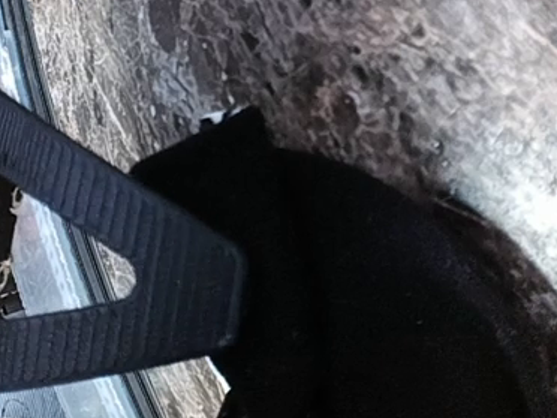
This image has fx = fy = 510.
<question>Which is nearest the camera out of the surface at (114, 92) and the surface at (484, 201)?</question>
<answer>surface at (484, 201)</answer>
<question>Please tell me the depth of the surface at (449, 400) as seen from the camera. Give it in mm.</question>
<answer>68</answer>
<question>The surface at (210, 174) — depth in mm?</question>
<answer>80</answer>
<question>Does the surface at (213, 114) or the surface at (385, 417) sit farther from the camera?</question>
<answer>surface at (213, 114)</answer>
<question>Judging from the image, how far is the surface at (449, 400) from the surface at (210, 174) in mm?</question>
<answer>50</answer>
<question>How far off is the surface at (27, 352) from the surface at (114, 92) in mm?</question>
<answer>107</answer>
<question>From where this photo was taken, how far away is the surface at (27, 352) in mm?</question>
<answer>63</answer>
